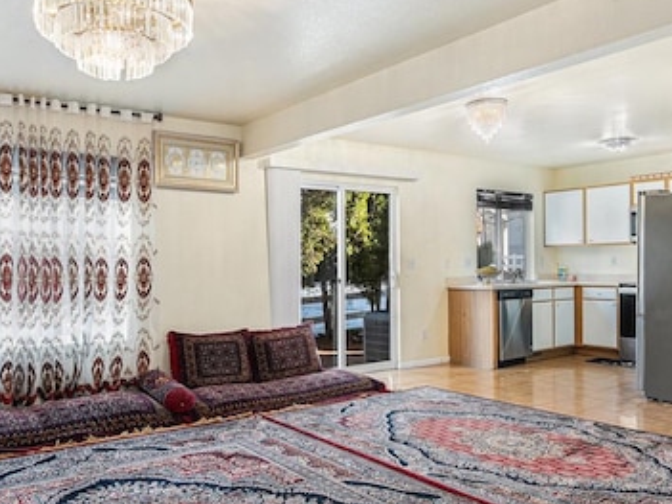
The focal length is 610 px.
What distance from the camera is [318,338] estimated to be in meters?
6.35

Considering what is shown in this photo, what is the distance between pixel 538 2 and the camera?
312cm

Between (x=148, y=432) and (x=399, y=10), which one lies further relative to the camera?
(x=148, y=432)

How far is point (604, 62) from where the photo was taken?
414cm

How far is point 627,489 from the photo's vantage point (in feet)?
10.7

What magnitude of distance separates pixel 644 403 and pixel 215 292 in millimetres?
3670

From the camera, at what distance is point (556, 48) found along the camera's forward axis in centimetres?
313

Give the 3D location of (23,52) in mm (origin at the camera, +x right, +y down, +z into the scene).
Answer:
(-1888, -1206, 3473)

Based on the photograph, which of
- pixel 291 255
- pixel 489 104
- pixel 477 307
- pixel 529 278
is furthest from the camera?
pixel 529 278

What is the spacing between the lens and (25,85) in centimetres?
412

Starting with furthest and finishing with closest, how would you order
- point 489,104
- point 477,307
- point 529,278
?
1. point 529,278
2. point 477,307
3. point 489,104

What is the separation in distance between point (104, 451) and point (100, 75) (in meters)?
2.28

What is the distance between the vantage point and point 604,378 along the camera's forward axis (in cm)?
653

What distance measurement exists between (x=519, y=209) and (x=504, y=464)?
5.43 m

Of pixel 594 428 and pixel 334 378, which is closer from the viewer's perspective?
pixel 594 428

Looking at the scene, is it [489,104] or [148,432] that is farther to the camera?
[489,104]

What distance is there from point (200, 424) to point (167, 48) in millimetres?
2808

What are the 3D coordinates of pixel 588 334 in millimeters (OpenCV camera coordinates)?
(3094, 1020, 8132)

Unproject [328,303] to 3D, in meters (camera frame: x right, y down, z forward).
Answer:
(-0.10, 0.53, 6.40)

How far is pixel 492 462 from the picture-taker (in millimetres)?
3614

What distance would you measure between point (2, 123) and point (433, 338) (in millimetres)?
5086

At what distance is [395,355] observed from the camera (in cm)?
689

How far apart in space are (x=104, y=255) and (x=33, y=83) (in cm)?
140
